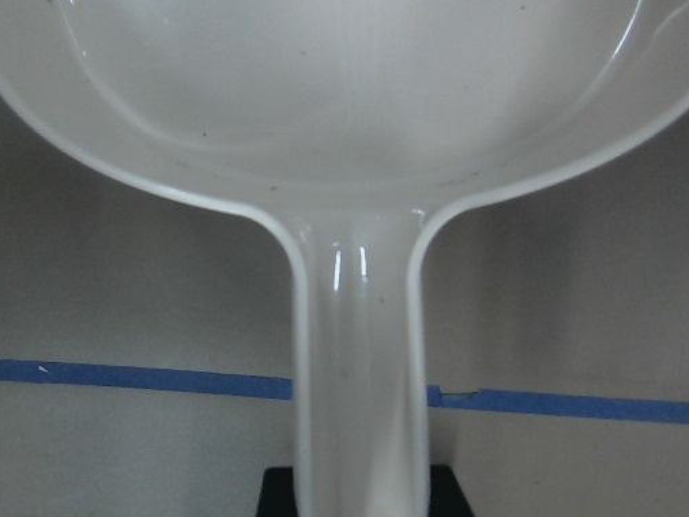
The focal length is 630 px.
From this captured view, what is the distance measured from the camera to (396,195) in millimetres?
215

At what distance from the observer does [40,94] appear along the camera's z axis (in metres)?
0.177

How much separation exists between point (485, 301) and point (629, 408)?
0.254 ft

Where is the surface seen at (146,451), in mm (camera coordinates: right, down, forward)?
(-88, 86, 274)

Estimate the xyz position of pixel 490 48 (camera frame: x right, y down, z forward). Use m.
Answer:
(0.050, -0.073, 0.224)

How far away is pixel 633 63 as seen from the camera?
212 mm

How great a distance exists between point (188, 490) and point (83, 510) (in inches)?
2.00

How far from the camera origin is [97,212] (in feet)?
0.832

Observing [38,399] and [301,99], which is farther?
[38,399]

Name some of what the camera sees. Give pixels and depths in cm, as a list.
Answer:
- white dustpan (337, 74): 22.5 cm

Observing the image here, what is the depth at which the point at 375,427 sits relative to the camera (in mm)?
147

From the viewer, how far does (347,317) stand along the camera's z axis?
155mm

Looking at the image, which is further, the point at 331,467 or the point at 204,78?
the point at 204,78

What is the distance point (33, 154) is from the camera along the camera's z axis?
24.9cm

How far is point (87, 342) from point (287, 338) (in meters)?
0.086

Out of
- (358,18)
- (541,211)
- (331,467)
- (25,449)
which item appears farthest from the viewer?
(25,449)

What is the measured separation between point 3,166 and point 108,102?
0.230ft

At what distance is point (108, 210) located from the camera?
0.831ft
